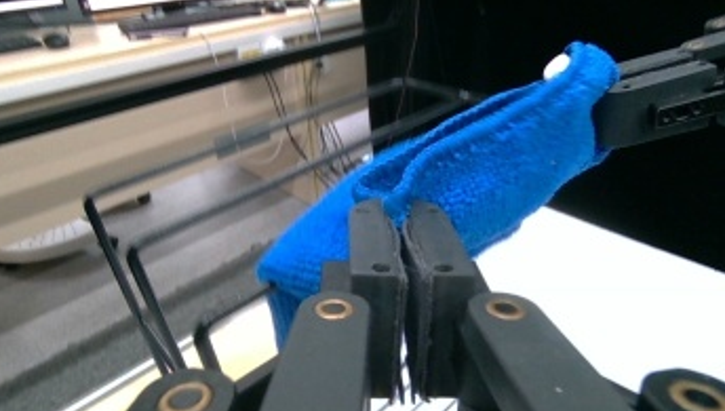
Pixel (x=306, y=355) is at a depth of 0.059m.
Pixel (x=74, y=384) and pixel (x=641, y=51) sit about 1.661m from each other.
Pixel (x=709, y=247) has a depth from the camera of 1.173m.
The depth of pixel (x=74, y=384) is 1.165m.
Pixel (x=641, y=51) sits 1.123m from the camera.
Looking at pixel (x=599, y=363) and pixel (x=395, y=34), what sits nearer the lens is pixel (x=599, y=363).
